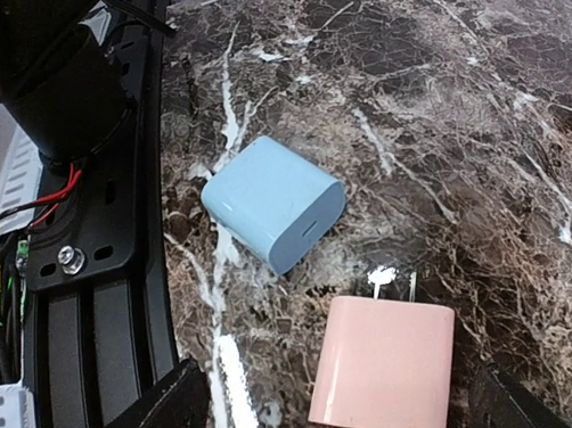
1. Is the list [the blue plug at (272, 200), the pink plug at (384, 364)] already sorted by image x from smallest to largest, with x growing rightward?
yes
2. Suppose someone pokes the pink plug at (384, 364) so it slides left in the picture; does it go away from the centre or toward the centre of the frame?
toward the centre
